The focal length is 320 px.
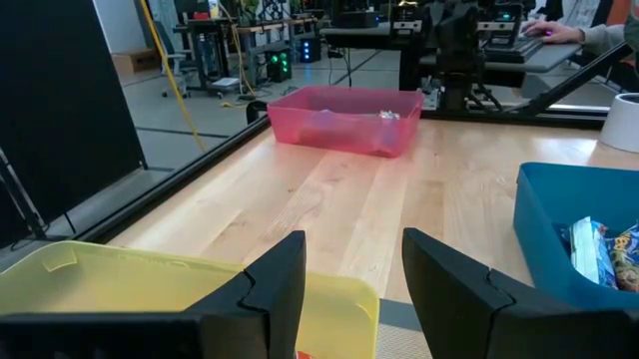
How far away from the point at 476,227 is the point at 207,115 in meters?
3.892

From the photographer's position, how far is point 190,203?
0.420 meters

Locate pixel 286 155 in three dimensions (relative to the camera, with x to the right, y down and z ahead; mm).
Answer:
(-62, -47, 549)

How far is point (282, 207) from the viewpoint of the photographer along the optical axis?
40.8 centimetres

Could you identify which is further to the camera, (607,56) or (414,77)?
(414,77)

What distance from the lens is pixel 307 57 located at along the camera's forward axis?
611.6 cm

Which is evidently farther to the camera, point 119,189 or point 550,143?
point 119,189

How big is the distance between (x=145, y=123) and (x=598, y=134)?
156.57 inches

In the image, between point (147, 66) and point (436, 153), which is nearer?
point (436, 153)

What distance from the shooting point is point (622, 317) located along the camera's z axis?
3.6cm

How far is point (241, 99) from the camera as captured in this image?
440.6 cm

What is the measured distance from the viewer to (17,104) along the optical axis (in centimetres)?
167.5

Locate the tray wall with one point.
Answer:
(151, 284)

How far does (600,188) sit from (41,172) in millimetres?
2410

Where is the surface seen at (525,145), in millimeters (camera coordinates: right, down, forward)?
(351, -65, 554)

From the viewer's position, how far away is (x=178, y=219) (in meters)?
0.389

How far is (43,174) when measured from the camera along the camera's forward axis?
72.09 inches

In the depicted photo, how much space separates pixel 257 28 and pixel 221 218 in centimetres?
513.3
